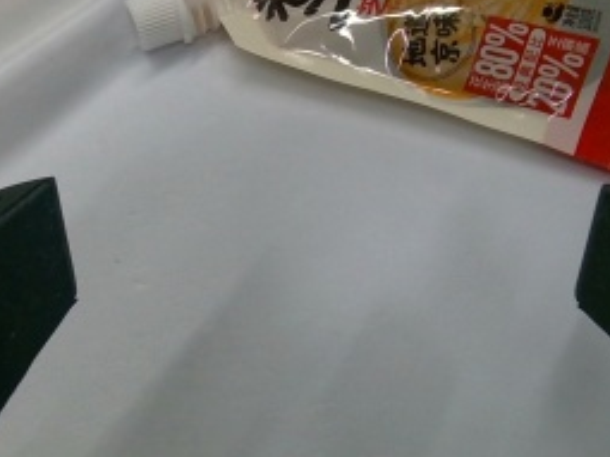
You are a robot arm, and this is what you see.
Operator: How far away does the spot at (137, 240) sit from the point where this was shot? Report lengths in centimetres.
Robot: Approx. 14.4 cm
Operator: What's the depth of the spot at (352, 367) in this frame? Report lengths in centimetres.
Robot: Approx. 12.5 cm
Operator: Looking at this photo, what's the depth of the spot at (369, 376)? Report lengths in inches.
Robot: Approx. 4.9 in
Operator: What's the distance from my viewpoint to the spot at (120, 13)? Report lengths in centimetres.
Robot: Approx. 18.8 cm
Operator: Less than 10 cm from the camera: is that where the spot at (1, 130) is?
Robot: No
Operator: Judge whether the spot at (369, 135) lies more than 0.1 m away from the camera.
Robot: Yes
